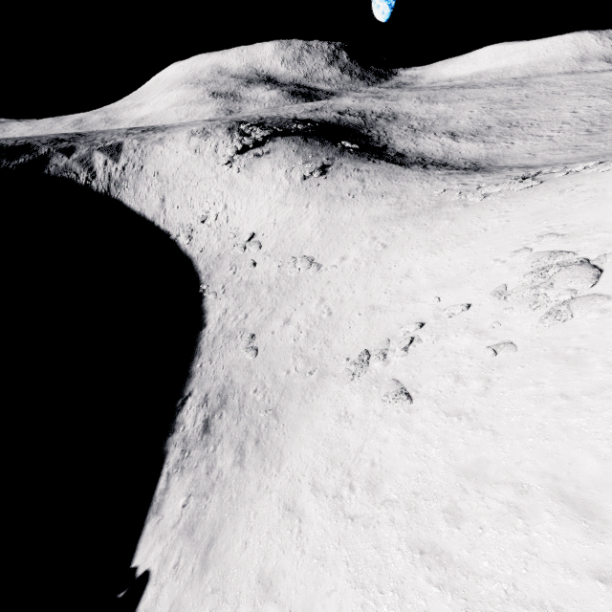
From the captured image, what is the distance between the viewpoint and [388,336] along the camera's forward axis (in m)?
16.5

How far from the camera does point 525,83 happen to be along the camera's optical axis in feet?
246

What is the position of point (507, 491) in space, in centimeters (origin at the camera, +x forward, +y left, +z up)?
(713, -469, -434)

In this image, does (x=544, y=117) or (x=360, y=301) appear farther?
(x=544, y=117)

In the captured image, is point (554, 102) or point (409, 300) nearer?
point (409, 300)

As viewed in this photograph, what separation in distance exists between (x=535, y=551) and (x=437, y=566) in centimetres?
204

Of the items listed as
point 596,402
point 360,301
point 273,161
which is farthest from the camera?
point 273,161

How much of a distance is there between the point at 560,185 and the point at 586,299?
1367cm

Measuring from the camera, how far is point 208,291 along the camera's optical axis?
1313 inches

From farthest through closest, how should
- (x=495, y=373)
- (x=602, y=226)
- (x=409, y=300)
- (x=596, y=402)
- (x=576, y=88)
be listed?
(x=576, y=88) > (x=409, y=300) > (x=602, y=226) > (x=495, y=373) > (x=596, y=402)

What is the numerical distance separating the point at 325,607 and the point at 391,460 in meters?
4.17

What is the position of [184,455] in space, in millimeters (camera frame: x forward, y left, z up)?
(16000, 6375, -7825)

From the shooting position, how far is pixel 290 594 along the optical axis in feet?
26.7

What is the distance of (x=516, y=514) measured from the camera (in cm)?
662

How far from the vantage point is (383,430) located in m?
11.4

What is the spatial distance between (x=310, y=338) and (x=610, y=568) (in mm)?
16924

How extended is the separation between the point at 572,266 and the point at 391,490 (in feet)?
34.4

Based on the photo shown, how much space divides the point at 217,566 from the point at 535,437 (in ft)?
33.6

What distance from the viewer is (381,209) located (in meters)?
31.6

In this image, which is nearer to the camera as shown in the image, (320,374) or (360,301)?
(320,374)

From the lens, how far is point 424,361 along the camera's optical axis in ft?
43.2

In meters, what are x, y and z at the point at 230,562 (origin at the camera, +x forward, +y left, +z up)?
(9.77, 2.40, -8.20)

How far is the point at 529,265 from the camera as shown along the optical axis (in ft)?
45.1
